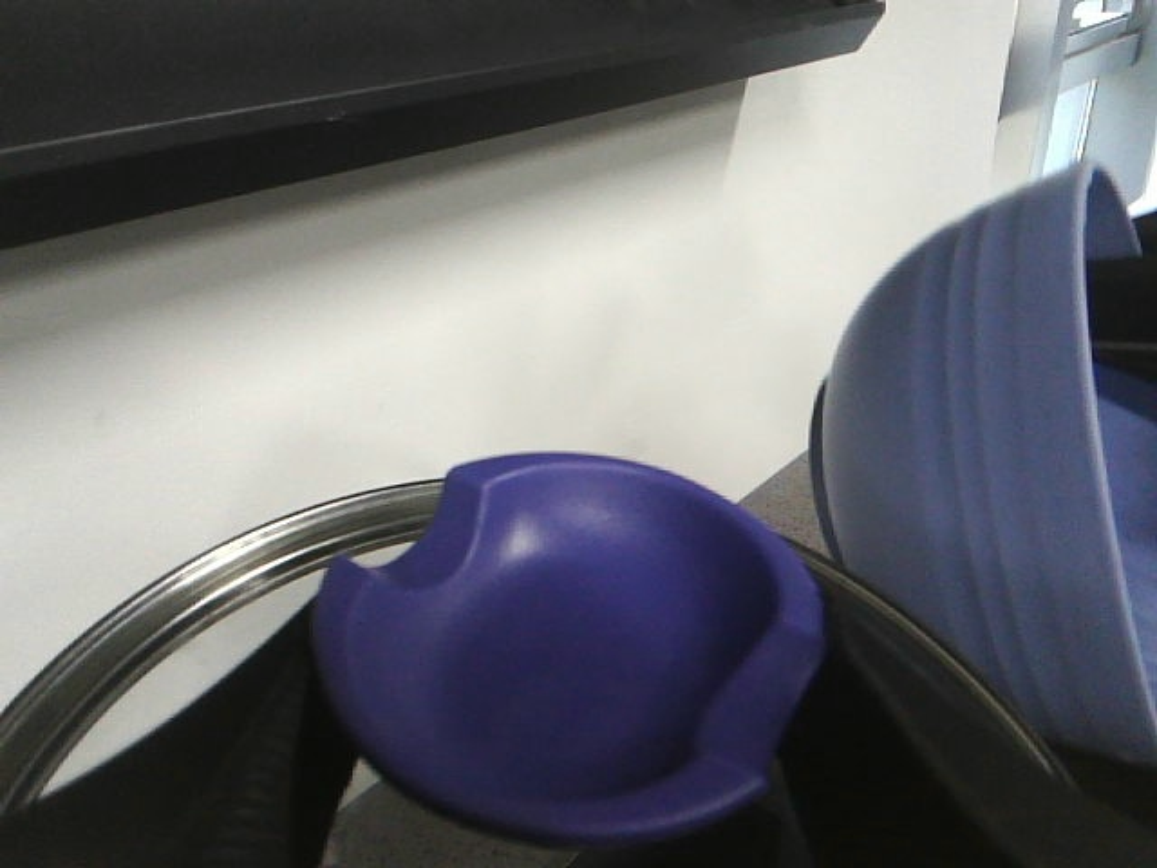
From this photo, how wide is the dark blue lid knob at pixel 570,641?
approximately 0.050 metres
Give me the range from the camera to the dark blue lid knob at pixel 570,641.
approximately 0.106 metres
